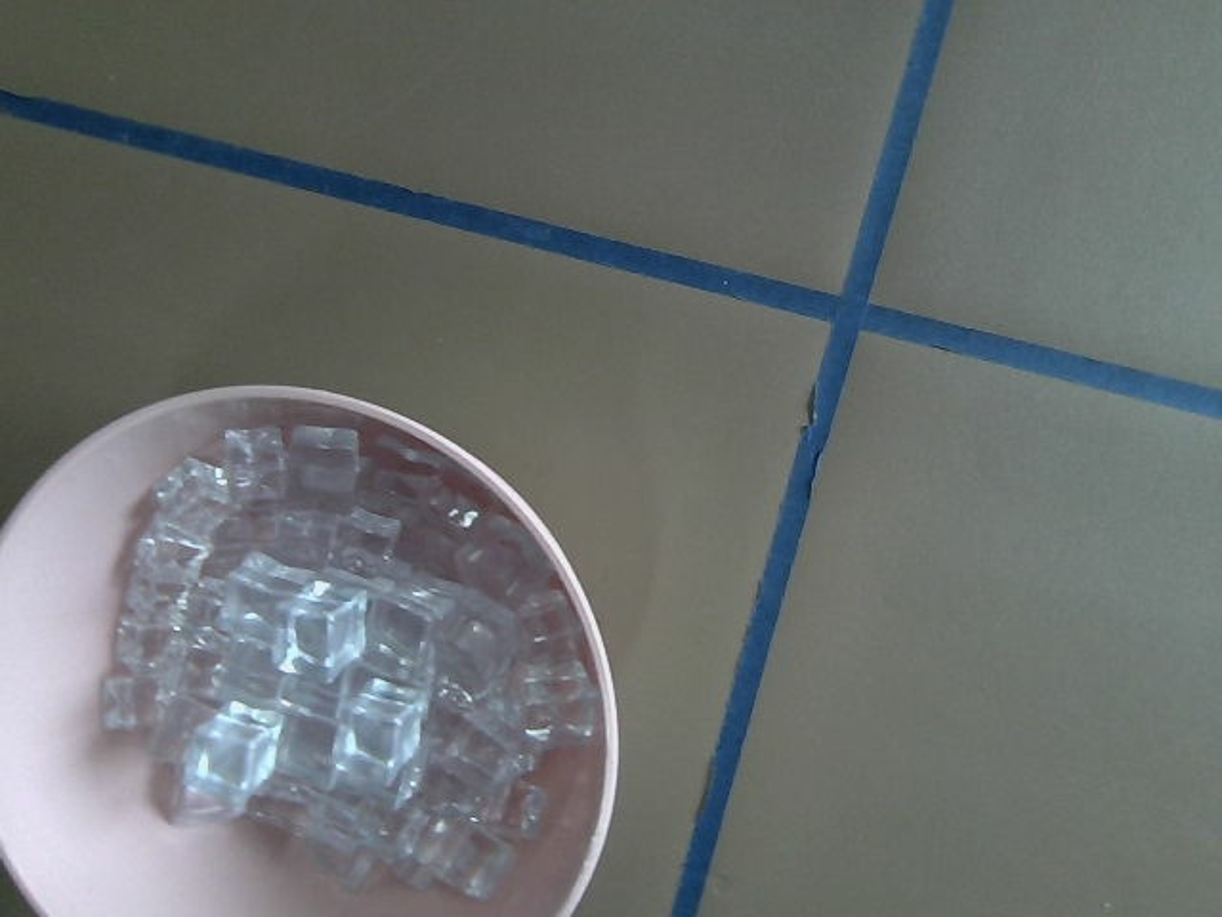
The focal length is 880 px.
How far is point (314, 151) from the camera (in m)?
0.342
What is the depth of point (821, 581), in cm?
33.9
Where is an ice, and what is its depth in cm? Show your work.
Location: (256, 467)
Endpoints: (252, 430), (257, 501)
Size in the image = √((257 - 252)² + (501 - 430)²) = 71 px
Physical size ≈ 2.4 cm
Distance from the camera = focal length · physical size / size in the image = 880 · 2.4 / 71 = 29.7 cm
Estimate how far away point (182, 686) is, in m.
0.312
